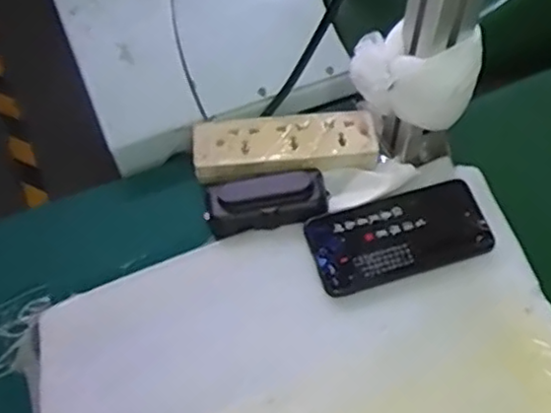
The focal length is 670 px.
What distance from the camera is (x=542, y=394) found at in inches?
20.29

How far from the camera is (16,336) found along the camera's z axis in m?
0.569

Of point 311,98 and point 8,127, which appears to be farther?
point 8,127

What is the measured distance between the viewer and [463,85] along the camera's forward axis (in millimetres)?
526

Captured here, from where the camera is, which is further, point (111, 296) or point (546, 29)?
point (546, 29)

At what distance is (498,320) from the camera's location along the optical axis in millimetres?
543

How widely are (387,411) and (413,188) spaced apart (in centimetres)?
20.1

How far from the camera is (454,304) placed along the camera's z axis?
55.2cm

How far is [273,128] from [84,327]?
243mm

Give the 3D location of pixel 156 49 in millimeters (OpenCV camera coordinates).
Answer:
(-121, -160, 698)

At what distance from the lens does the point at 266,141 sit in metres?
0.627

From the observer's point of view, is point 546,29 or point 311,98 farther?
point 546,29

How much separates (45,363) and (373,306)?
0.266m

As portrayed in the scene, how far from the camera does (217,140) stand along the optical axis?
0.625m

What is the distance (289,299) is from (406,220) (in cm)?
12.5

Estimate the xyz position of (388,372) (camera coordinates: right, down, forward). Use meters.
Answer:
(0.090, 0.132, 0.531)

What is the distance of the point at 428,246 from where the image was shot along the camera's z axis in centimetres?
57.4

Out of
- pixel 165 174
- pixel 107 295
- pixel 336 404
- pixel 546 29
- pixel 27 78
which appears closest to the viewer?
pixel 336 404

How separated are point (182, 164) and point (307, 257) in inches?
6.29

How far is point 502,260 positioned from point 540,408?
12.5 centimetres

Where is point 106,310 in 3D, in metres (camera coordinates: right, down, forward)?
(-0.138, 0.086, 0.564)

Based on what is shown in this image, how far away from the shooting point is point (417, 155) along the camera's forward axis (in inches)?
24.46

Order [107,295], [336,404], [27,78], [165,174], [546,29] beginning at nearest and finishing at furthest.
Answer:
[336,404] < [107,295] < [165,174] < [546,29] < [27,78]
